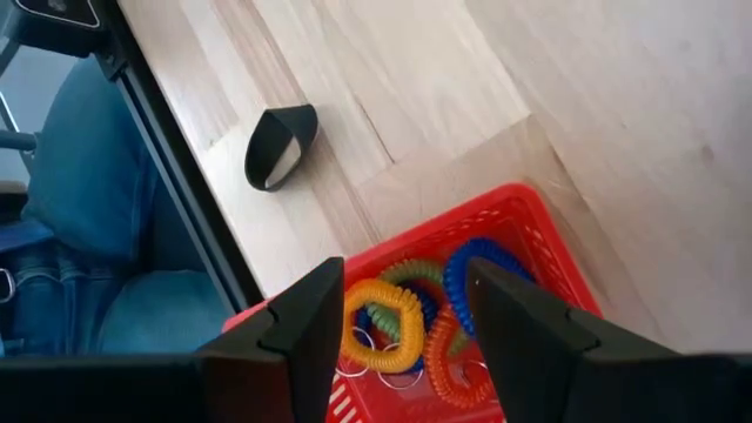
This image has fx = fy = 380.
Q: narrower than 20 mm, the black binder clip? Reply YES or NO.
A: NO
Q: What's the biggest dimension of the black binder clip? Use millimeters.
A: About 51 mm
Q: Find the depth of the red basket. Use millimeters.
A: About 129 mm
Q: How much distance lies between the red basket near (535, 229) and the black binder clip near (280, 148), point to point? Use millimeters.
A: About 149 mm
